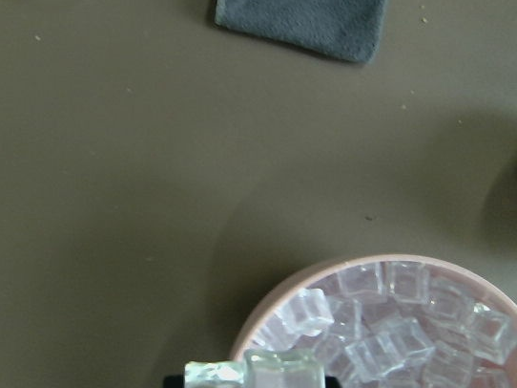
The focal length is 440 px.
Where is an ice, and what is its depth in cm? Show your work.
Pixel: (295, 368)
Opposite edges: (246, 368), (322, 368)
Size in pixels = 322 - 246 = 76 px
Real size ≈ 2.3 cm
Depth = focal length × real size / size in pixels = 440 × 2.3 / 76 = 13.3 cm
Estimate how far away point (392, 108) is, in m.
0.341
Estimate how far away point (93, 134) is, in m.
0.326
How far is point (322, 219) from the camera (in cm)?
33.8
